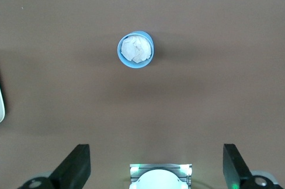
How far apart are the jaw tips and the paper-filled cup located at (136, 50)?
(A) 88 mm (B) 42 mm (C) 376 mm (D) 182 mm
(C)

